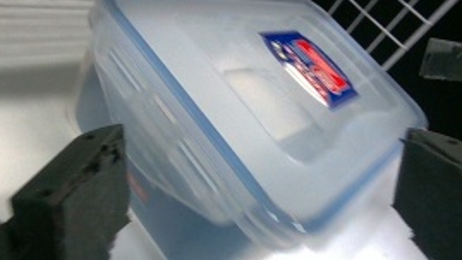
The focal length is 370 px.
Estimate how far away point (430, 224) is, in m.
0.092
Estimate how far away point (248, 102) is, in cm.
15.2
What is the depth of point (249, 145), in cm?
13.6
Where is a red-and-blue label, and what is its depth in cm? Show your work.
Position in the image: (310, 66)
Edges: (276, 33), (344, 101)
Apparent size = sqrt((344 - 276)^2 + (101 - 33)^2) = 96 px
Physical size ≈ 5.2 cm
Depth = focal length * physical size / apparent size = 370 * 5.2 / 96 = 20.0 cm
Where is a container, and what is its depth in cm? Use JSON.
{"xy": [261, 111], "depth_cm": 15.3}
